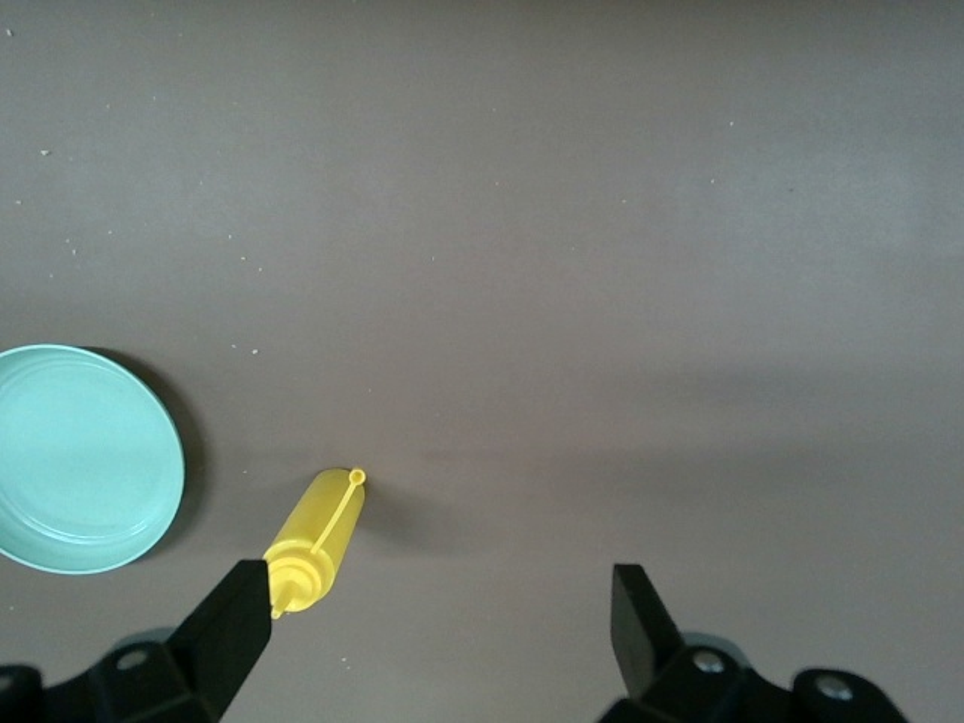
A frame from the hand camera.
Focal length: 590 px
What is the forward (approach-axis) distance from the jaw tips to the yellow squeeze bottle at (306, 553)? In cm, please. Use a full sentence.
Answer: Looking down the gripper's axis, the fingertips are behind the yellow squeeze bottle at (306, 553) by 19.5 centimetres.
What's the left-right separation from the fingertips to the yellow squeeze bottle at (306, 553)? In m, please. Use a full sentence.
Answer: Laterally, the yellow squeeze bottle at (306, 553) lies away from the gripper tips by 0.100 metres left.
